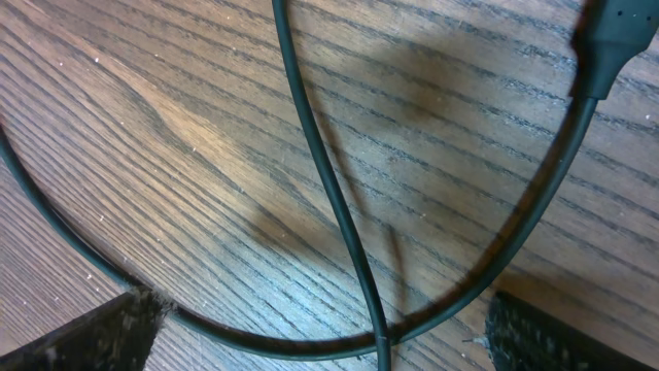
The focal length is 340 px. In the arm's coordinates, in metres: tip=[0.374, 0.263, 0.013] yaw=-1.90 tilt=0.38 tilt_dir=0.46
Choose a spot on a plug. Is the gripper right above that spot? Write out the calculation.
Plug: at (614, 35)
Where the gripper would land: (341, 278)
Gap right in the image ≈ 0.063 m
Gap up in the image ≈ 0.071 m
Image right, in the arm's axes = (cos(yaw), sin(yaw)) = (cos(-1.90), sin(-1.90)) = (-0.323, -0.946)
Image up, in the arm's axes = (-sin(yaw), cos(yaw)) = (0.946, -0.323)
Move = gap right × image right + gap up × image up = 0.063 × (-0.323, -0.946) + 0.071 × (0.946, -0.323) = (0.047, -0.083) m
Target = tip + move = (0.374, 0.263) + (0.047, -0.083) = (0.421, 0.180) m
Length of the move = √(0.047² + (-0.083)²) = 0.095 m
Lined up (within 0.02 m)? 0.095 ≥ 0.02, so no
